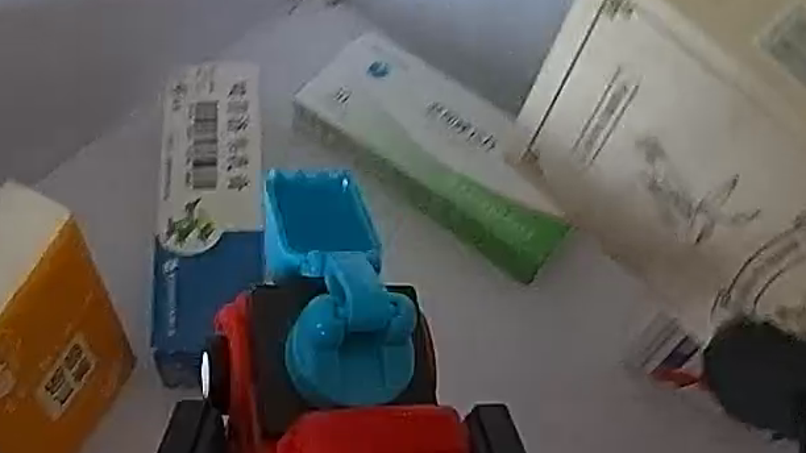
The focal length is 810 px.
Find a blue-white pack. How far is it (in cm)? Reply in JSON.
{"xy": [200, 203], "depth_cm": 24.2}
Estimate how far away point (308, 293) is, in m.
0.12
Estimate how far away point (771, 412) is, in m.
0.12
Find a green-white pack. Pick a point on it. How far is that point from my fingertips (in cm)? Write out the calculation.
Where the fingertips would meet: pixel (336, 428), depth ≈ 13.1 cm
Green-white pack: pixel (431, 150), depth ≈ 27.3 cm
Ahead = object depth - fingertip depth = 27.3 - 13.1 = 14.2 cm
Right of the fingertips ≈ 3.2 cm
Down from the fingertips ≈ -5.7 cm
Straight-line distance = sqrt(ahead^2 + right^2 + down^2) = sqrt(14.2^2 + 3.2^2 + (-5.7)^2) = 15.6 cm
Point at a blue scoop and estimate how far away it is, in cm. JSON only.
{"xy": [353, 346], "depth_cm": 11.3}
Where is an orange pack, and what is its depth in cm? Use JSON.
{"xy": [16, 335], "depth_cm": 16.8}
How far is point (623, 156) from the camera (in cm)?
12.4
